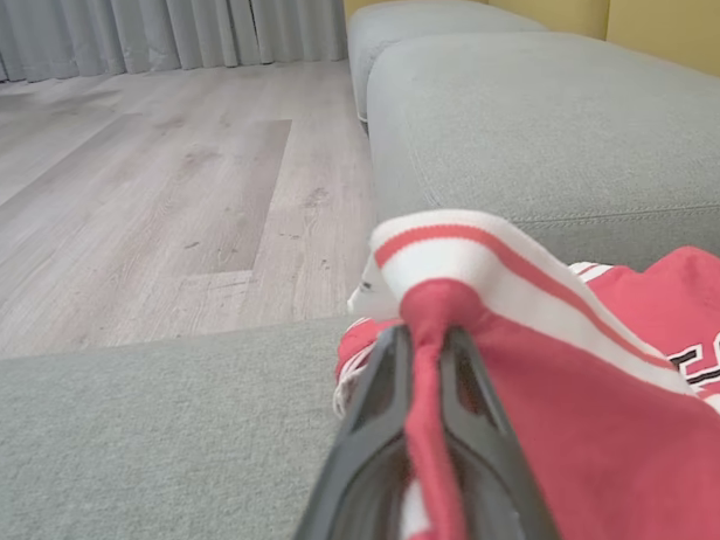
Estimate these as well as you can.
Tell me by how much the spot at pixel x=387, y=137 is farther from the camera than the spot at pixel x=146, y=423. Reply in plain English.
With the spot at pixel x=146, y=423 set to zero depth, the spot at pixel x=387, y=137 sits at 25.2 inches.
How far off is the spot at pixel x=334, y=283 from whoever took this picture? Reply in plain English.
The camera sees the spot at pixel x=334, y=283 at a depth of 42.6 inches.
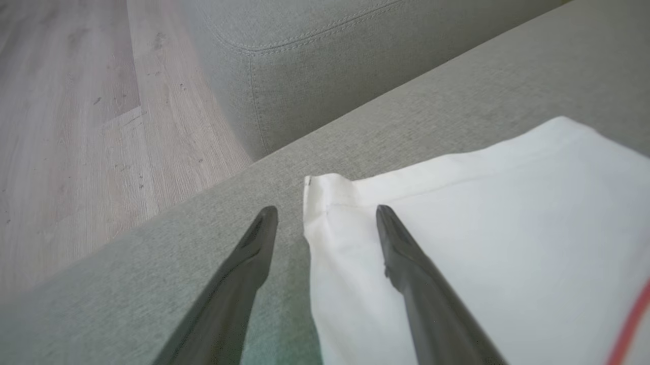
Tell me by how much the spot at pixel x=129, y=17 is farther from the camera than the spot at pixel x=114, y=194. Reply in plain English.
With the spot at pixel x=114, y=194 set to zero depth, the spot at pixel x=129, y=17 sits at 19.3 inches.
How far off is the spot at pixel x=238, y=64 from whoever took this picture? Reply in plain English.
The camera sees the spot at pixel x=238, y=64 at a depth of 11.0 inches.
